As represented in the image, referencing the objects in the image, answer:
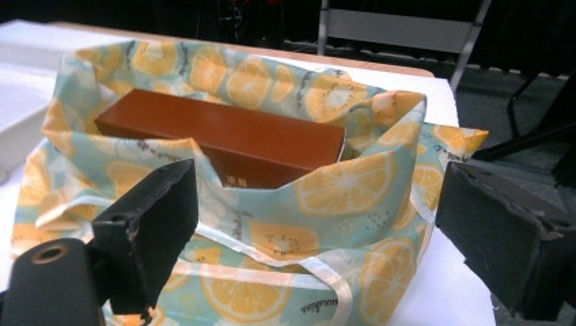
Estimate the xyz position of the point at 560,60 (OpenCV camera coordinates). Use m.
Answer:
(1.575, -0.591, 1.697)

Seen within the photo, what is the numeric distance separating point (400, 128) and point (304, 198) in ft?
0.21

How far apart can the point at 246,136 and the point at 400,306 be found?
14.5 centimetres

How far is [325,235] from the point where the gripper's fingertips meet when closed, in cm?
5.8

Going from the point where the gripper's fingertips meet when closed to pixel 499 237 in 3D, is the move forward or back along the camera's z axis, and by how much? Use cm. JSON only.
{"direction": "back", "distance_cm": 4.2}

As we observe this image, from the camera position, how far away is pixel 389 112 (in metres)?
0.20

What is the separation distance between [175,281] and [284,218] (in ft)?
0.25

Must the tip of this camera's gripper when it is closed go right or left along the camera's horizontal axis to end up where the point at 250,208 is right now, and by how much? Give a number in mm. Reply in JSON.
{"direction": "left", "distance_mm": 28}

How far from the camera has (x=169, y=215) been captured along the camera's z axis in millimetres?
75

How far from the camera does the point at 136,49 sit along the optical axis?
29.4 centimetres

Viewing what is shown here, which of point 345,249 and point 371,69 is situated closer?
point 345,249

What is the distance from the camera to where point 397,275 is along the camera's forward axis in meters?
0.16

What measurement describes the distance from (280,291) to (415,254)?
0.08 metres

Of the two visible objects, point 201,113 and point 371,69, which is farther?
point 371,69

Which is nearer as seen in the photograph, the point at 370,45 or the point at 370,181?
the point at 370,181

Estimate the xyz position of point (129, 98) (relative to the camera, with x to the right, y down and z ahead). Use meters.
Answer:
(-0.131, -0.053, 0.243)

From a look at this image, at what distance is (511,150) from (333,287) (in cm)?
142.3

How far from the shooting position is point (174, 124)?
218 millimetres

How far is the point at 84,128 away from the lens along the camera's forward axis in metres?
0.21

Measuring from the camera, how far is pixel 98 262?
61 millimetres

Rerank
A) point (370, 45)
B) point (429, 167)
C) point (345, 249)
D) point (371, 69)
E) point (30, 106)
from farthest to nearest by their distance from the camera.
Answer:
point (370, 45) → point (371, 69) → point (30, 106) → point (429, 167) → point (345, 249)

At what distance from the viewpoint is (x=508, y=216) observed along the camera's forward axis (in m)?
0.07

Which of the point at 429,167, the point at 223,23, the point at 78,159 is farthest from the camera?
the point at 223,23

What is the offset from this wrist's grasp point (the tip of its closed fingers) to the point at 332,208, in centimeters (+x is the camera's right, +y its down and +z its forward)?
(1.4, 1.6, 3.6)

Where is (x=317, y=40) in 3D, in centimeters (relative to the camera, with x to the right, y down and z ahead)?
(20.0, -82.7, 198.6)

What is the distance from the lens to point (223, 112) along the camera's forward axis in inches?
8.98

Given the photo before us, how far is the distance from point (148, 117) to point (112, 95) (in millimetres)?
53
